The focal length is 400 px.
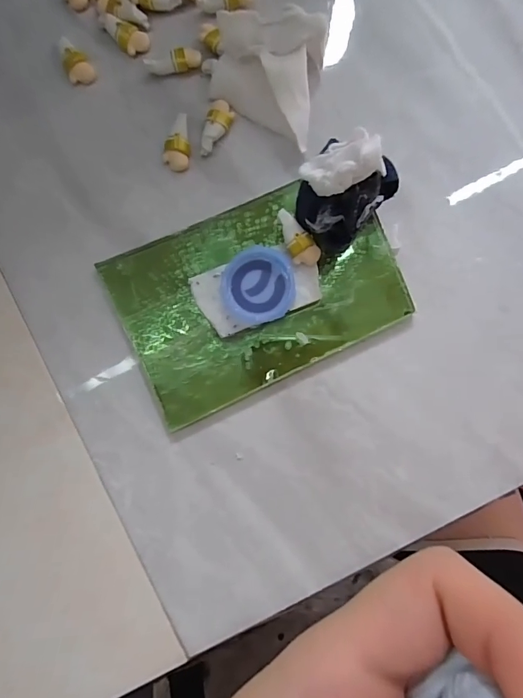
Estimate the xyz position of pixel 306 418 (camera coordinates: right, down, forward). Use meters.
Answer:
(0.017, 0.026, 0.151)

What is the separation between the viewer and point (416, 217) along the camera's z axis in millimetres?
155

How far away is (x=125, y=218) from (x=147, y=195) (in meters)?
0.013

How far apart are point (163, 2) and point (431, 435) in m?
0.195

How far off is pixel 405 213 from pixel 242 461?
0.375 ft

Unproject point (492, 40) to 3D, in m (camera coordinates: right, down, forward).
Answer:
(0.090, -0.120, 0.155)

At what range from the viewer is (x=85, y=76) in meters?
0.157

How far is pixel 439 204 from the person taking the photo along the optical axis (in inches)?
6.11

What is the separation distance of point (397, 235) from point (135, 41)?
5.00 inches

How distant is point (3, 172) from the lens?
156 millimetres

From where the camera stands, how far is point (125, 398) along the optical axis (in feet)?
0.499

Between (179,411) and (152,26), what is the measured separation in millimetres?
151

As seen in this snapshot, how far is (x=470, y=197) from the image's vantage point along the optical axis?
0.154m

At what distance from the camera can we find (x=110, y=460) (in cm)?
15.1

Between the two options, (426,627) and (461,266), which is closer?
(426,627)

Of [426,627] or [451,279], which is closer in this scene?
[426,627]

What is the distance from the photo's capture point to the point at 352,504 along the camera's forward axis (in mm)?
149

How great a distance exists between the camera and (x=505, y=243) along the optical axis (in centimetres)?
15.2

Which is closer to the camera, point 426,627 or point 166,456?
point 426,627

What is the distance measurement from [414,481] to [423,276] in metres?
0.078

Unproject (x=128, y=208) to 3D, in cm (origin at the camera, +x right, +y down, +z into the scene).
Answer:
(-5.3, -5.6, 15.8)
